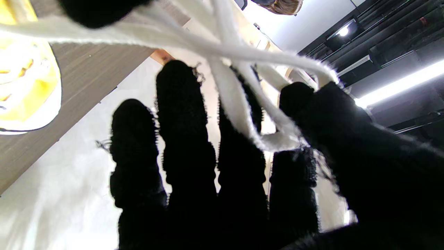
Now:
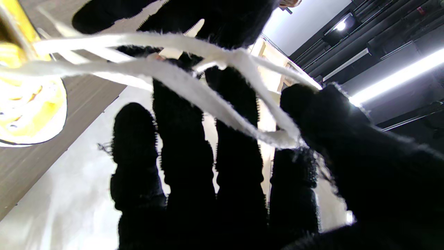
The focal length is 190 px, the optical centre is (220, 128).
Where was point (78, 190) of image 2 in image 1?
[68, 184]
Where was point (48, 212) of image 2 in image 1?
[34, 206]
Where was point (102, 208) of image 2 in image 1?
[93, 204]
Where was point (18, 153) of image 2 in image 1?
[3, 140]
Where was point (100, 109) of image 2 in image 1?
[96, 100]
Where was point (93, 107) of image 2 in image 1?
[89, 96]
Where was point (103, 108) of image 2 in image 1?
[99, 99]
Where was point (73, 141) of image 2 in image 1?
[66, 131]
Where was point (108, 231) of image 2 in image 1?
[101, 228]
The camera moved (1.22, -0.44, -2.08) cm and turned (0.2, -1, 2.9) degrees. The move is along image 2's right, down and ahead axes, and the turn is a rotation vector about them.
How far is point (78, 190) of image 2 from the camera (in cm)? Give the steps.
Match in image 1: (68, 184)
Lens distortion: small
Corrected for the turn = (68, 184) rotated by (-0.2, 1, -2.9) degrees = (76, 191)
Parallax in x = 76 − 78 = -2 px, too small to triangulate
Depth ≈ 38.2 cm
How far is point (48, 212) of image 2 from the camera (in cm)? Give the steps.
Match in image 1: (34, 206)
Lens distortion: small
Corrected for the turn = (34, 206) rotated by (-0.2, 1, -2.9) degrees = (44, 215)
Parallax in x = 44 − 48 = -4 px, too small to triangulate
Depth ≈ 34.2 cm
